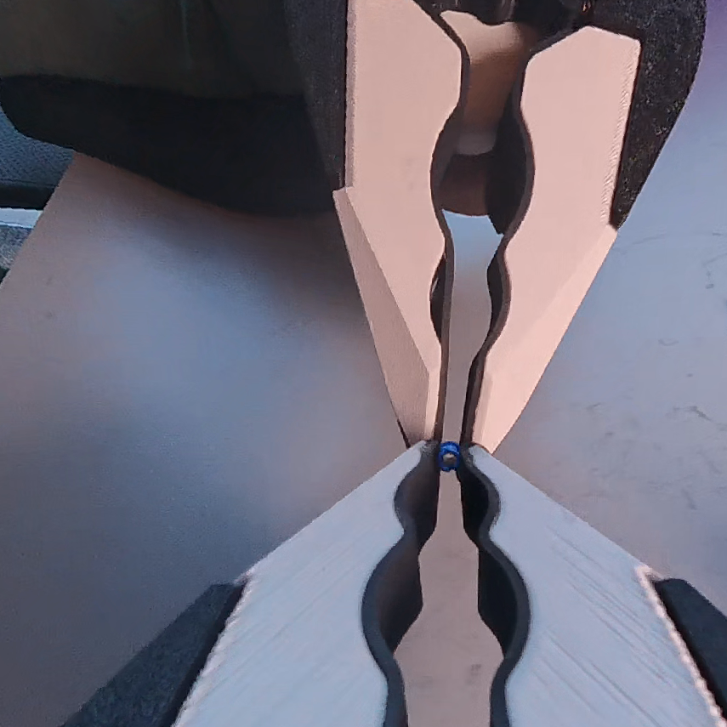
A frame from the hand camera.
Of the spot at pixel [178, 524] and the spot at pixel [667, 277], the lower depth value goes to the spot at pixel [178, 524].
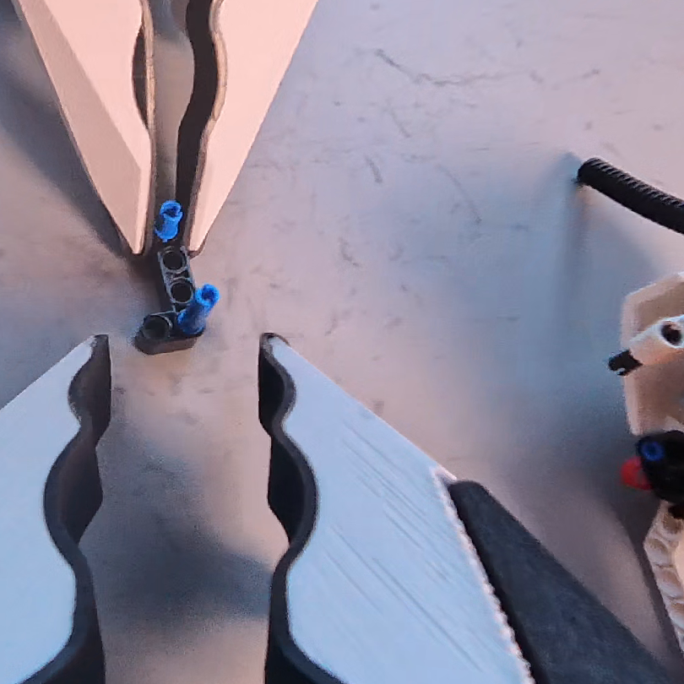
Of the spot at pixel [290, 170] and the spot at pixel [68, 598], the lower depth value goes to the spot at pixel [68, 598].
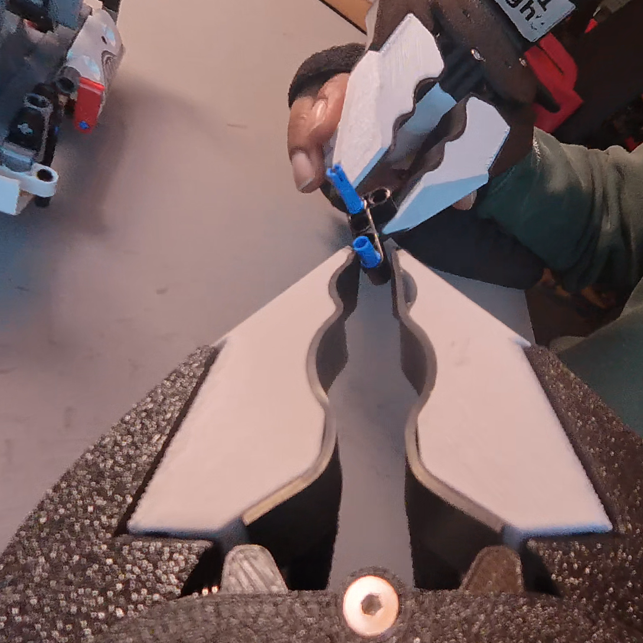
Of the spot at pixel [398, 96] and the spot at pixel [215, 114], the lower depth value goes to the spot at pixel [398, 96].
